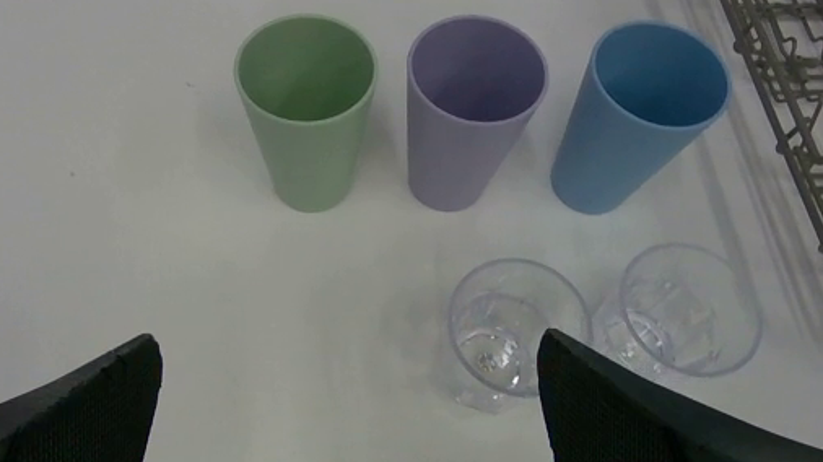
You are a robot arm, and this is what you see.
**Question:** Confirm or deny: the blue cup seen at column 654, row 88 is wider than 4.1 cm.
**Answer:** yes

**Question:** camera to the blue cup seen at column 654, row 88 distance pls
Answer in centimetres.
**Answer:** 44.0 cm

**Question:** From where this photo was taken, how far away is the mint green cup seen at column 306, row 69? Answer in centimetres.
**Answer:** 43.5 cm

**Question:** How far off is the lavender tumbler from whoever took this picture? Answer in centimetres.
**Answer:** 43.9 cm

